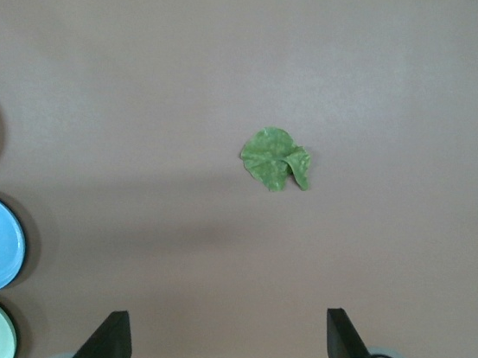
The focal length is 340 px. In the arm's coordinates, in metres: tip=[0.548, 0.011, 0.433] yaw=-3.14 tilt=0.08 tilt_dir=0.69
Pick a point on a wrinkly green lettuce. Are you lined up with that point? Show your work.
Wrinkly green lettuce: pixel (276, 159)
Going straight down, the gripper lands at: (257, 185)
Gap right in the image ≈ 0.032 m
Gap up in the image ≈ 0.046 m
Image right, in the arm's axes = (cos(yaw), sin(yaw)) = (cos(-3.14), sin(-3.14)) = (-1.000, -0.002)
Image up, in the arm's axes = (-sin(yaw), cos(yaw)) = (0.002, -1.000)
Move = gap right × image right + gap up × image up = 0.032 × (-1.000, -0.002) + 0.046 × (0.002, -1.000) = (-0.032, -0.046) m
Goal = tip + move = (0.548, 0.011) + (-0.032, -0.046) = (0.516, -0.035) m
Length of the move = √((-0.032)² + (-0.046)²) = 0.056 m
Lined up (within 0.02 m)? 0.056 ≥ 0.02, so no
